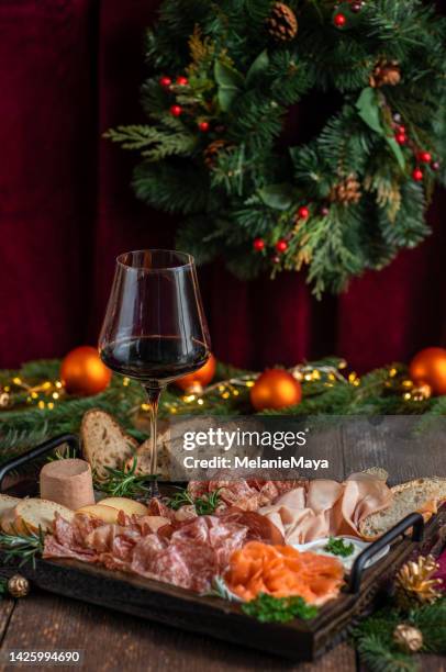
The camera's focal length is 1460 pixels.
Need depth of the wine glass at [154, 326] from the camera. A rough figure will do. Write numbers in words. one hundred thirty-two centimetres
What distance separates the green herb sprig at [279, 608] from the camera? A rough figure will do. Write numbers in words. one hundred twelve centimetres
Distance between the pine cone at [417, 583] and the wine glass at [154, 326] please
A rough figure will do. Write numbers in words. thirty-three centimetres
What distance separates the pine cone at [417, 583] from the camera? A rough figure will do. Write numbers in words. one hundred nineteen centimetres
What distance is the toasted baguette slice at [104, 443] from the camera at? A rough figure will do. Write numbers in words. one hundred forty-eight centimetres
